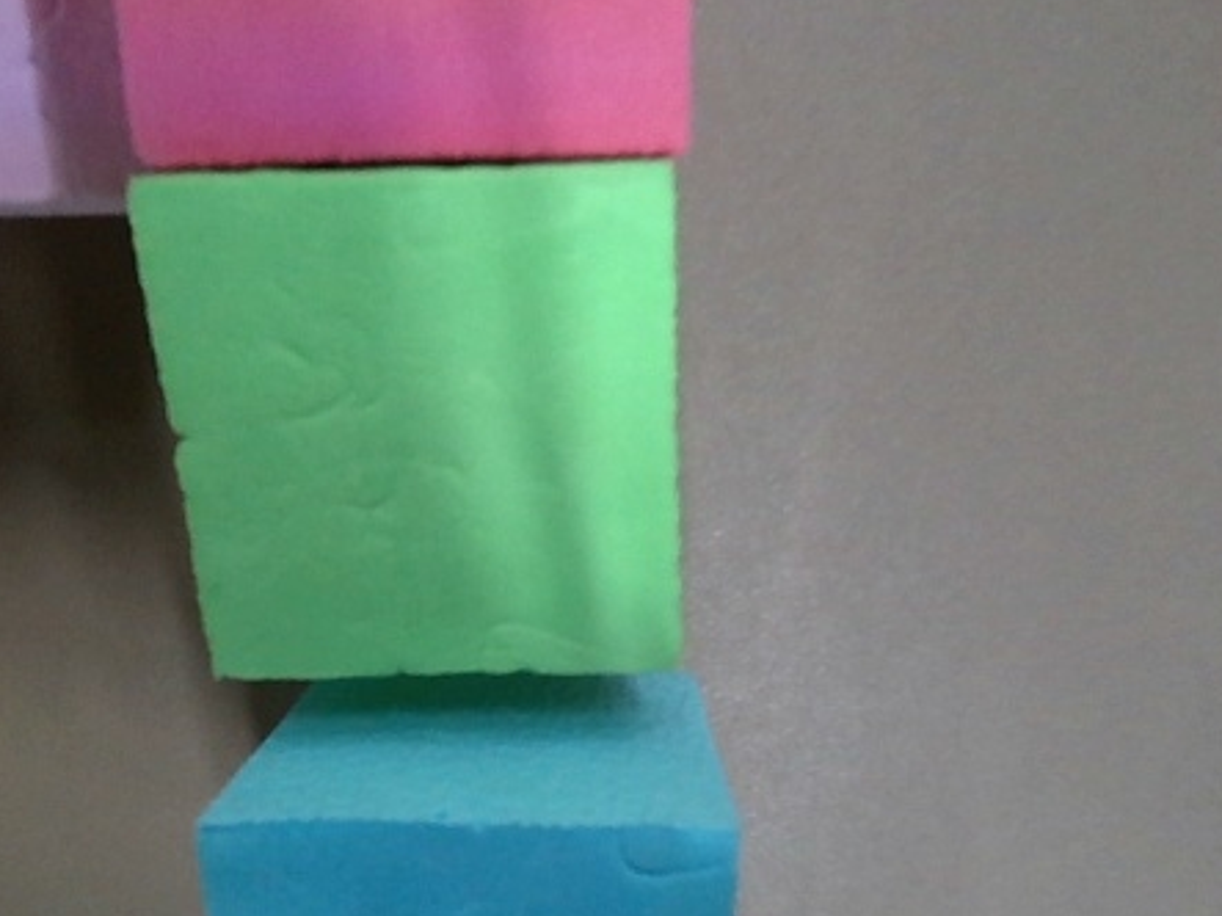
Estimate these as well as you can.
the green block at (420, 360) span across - 0.057 metres
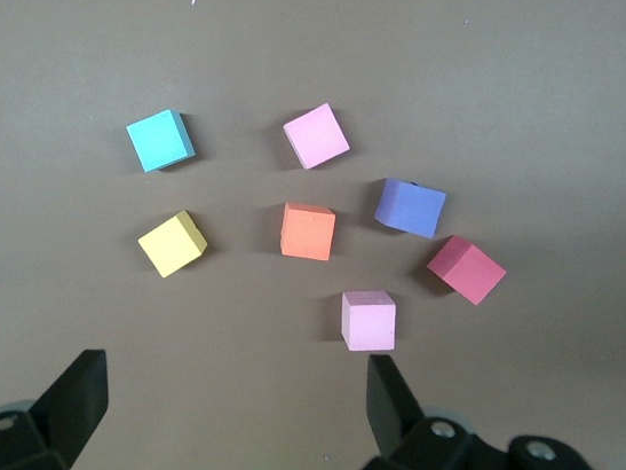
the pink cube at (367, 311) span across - 0.068 metres
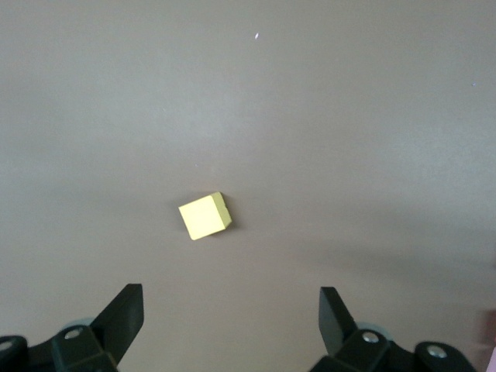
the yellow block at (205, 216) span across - 0.073 metres
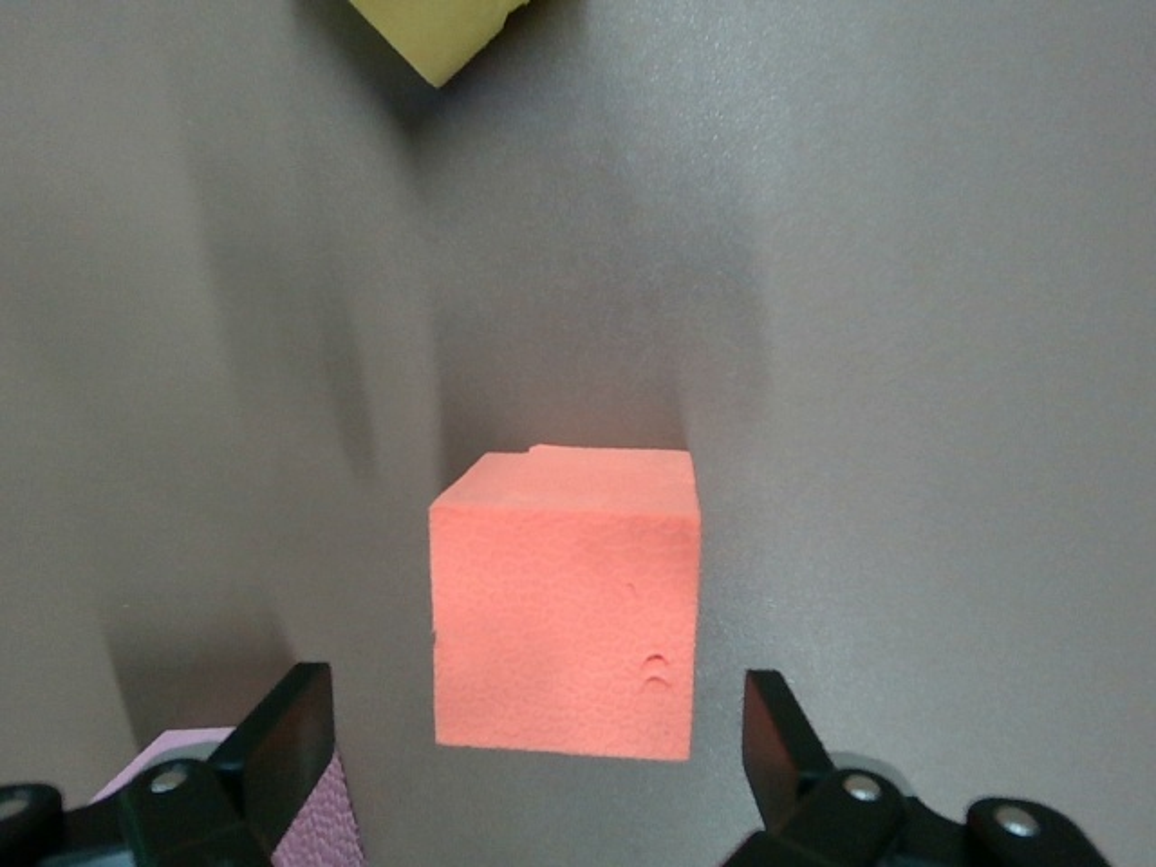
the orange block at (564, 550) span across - 0.058 metres
